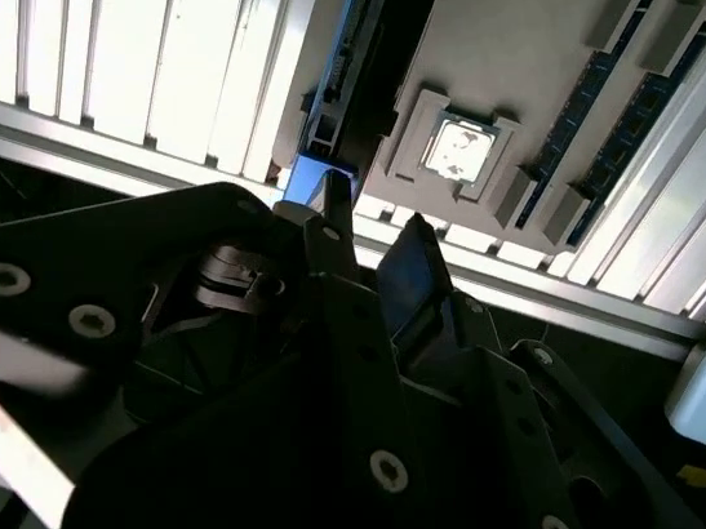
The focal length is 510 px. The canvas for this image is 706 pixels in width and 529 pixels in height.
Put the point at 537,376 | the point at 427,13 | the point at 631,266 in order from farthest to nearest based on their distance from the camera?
the point at 631,266 > the point at 427,13 > the point at 537,376

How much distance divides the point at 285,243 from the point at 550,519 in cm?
7.3

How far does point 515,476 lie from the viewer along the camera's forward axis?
0.08 metres

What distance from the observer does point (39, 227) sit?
0.08m

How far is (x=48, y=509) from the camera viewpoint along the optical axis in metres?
0.06

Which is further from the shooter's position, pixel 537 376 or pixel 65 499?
pixel 537 376

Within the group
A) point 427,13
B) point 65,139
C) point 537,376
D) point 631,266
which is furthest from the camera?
point 631,266

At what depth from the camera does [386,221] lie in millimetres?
348

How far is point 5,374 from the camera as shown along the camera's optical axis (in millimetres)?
65

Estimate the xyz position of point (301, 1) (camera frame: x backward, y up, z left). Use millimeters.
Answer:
(-280, 146, 29)

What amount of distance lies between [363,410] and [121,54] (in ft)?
0.96

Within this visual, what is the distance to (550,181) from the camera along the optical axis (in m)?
0.30

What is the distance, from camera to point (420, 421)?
0.286ft

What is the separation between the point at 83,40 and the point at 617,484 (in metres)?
0.33

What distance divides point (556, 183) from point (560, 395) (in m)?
0.24

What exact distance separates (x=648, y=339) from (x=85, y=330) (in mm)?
425

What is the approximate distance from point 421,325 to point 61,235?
84mm

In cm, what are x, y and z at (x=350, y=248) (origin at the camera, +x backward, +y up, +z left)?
(-11.5, 0.4, 0.1)

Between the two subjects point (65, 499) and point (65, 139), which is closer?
point (65, 499)

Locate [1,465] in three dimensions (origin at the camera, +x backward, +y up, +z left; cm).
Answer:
(-6.7, -2.7, 4.8)

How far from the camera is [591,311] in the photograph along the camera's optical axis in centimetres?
39.0

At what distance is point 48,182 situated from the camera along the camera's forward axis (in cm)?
117.8

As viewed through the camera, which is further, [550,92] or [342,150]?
[550,92]
